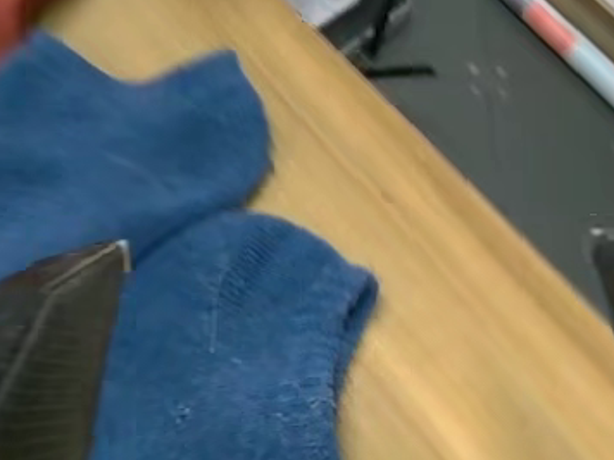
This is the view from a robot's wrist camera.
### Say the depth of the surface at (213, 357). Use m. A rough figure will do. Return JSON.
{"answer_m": 0.19}

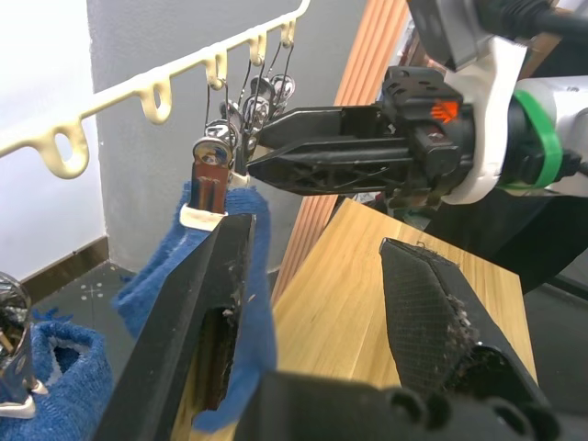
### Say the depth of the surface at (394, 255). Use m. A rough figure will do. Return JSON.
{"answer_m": 0.10}

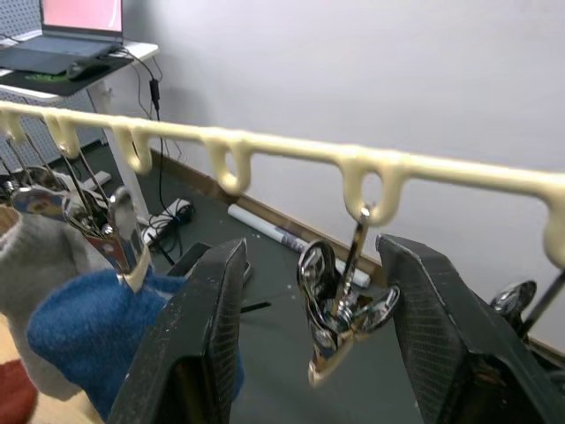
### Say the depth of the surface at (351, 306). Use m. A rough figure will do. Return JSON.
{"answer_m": 0.10}

